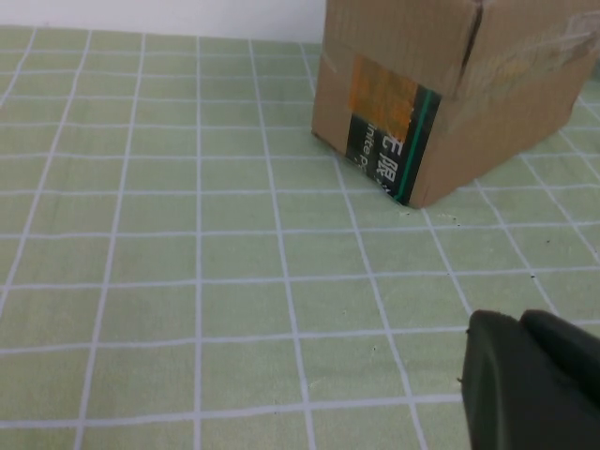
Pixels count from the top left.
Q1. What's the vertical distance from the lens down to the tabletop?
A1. 23.2 cm

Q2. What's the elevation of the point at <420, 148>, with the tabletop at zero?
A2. 4.6 cm

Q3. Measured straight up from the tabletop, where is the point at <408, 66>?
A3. 9.2 cm

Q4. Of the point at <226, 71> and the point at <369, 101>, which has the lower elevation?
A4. The point at <226, 71>

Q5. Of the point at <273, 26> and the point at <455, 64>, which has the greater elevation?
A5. The point at <455, 64>

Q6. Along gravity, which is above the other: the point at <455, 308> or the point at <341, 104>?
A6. The point at <341, 104>

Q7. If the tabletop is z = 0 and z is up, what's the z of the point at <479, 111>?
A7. 6.8 cm

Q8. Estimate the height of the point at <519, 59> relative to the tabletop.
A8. 9.5 cm

